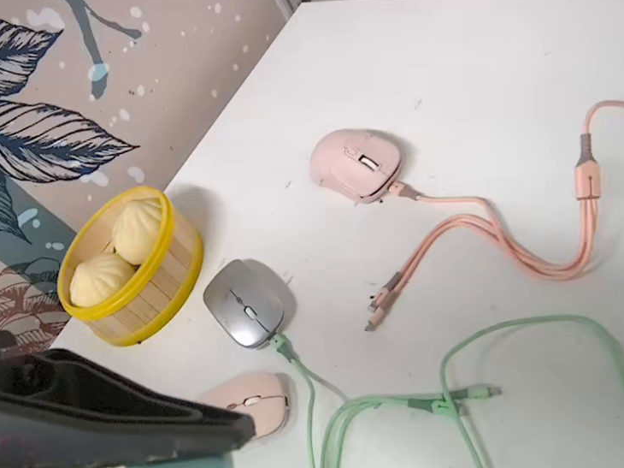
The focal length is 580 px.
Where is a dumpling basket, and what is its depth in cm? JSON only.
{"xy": [164, 289], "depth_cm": 60.3}
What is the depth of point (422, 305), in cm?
45.6
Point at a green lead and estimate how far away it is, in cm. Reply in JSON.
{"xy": [310, 376], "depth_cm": 48.0}
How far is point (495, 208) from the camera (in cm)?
46.3
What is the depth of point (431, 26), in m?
0.63
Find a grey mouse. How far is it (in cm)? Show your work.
Position in the image: (244, 304)
Endpoints: (222, 327), (268, 281)
Span in the image = sqrt((268 - 222)^2 + (327 - 281)^2) = 65 px
Physical span ≈ 5.8 cm
Depth = focal length * physical span / span in the image = 580 * 5.8 / 65 = 51.8 cm
